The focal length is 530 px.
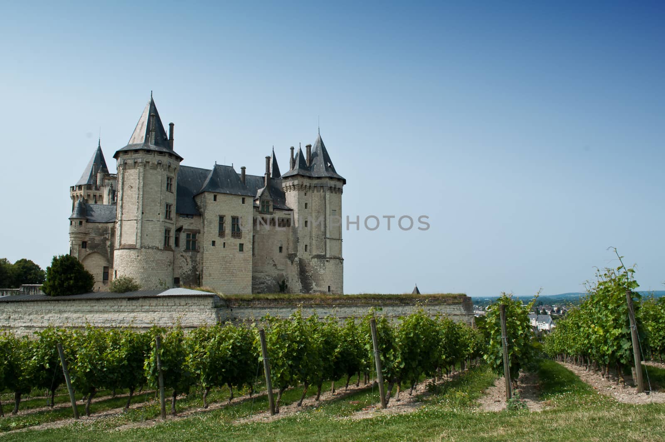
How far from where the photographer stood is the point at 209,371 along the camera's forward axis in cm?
1564

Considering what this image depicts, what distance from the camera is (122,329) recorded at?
1958 centimetres

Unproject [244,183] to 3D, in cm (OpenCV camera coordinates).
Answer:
(-704, -295, 4194)

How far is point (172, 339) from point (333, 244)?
27004mm

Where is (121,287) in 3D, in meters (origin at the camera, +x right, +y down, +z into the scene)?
(-12.52, 3.97, 31.23)

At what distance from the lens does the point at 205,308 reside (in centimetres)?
2741

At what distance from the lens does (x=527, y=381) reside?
59.7 feet

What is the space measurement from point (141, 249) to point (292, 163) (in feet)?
51.7

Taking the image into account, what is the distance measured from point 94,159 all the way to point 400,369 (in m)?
44.4

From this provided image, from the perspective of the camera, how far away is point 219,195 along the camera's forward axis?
38.8m

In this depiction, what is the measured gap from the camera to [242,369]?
16250mm

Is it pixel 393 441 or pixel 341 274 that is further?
pixel 341 274

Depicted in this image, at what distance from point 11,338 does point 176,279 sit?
18.2 metres

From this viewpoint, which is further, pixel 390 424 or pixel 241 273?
pixel 241 273

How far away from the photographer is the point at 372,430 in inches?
389

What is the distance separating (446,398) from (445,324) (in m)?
6.84

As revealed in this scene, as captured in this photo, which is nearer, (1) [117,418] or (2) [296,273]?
(1) [117,418]

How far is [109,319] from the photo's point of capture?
91.1ft

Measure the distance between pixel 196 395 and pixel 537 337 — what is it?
11.4 metres

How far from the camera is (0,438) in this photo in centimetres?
1228

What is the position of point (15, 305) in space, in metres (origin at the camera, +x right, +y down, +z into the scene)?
(-17.44, 4.66, 28.92)

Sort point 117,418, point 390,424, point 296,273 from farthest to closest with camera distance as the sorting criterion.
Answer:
1. point 296,273
2. point 117,418
3. point 390,424

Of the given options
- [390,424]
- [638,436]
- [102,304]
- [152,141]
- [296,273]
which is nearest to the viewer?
[638,436]
